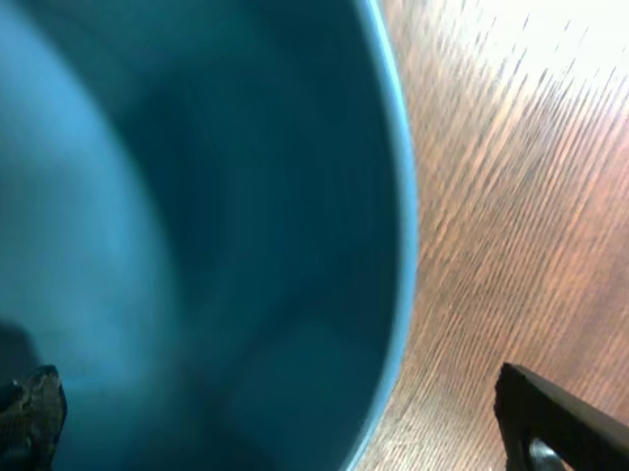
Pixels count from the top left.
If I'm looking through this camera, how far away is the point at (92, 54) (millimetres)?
99mm
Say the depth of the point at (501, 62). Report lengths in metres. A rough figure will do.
0.12m
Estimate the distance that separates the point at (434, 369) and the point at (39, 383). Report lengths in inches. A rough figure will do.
5in
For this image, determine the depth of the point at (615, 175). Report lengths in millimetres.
135mm
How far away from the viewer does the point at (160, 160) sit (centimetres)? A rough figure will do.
11cm
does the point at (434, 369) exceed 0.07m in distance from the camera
yes
